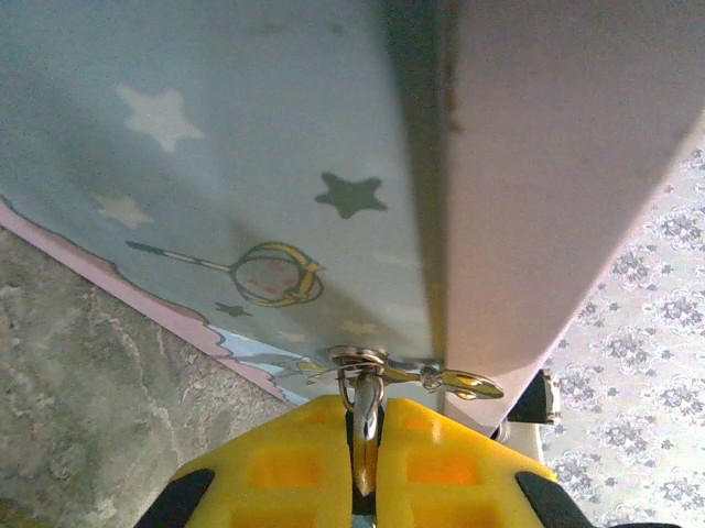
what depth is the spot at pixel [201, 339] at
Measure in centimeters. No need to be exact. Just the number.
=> 10
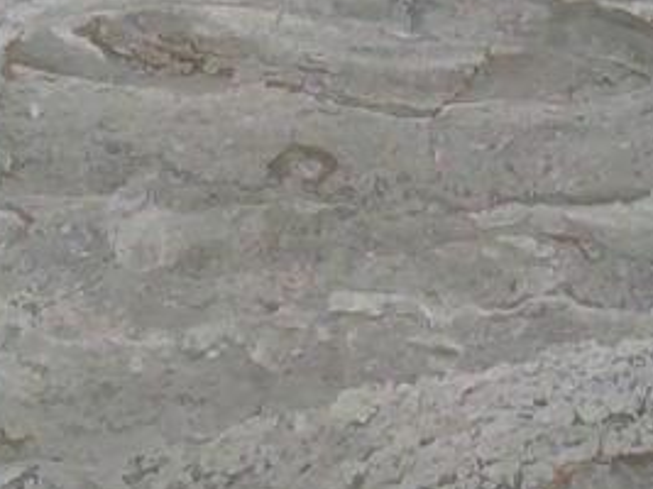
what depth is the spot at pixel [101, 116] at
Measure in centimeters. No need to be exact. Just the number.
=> 21
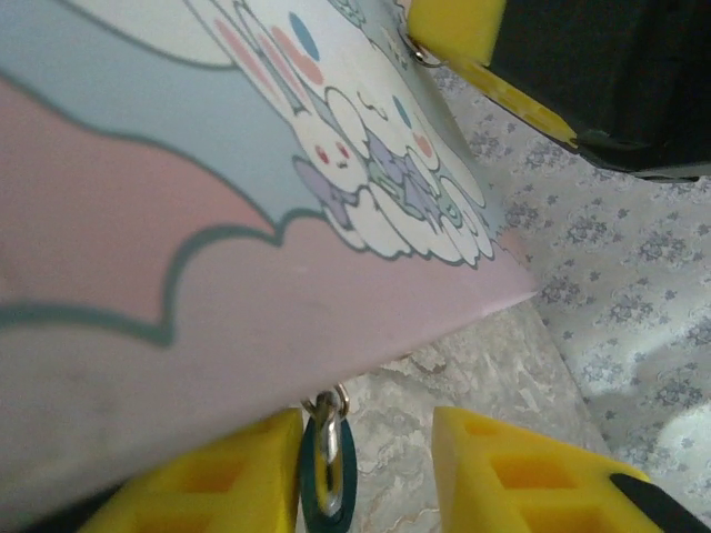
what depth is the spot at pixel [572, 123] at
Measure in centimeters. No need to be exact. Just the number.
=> 11
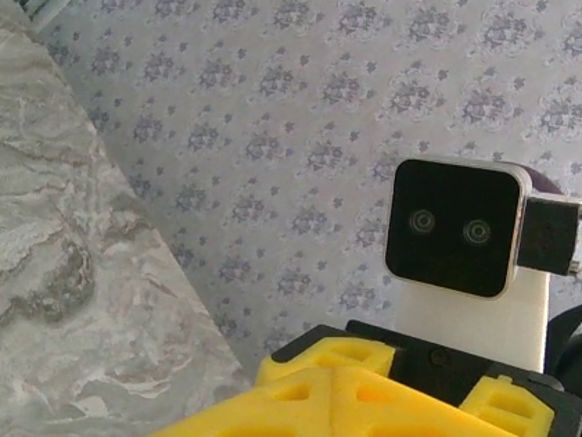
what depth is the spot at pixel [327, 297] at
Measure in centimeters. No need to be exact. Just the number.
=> 72
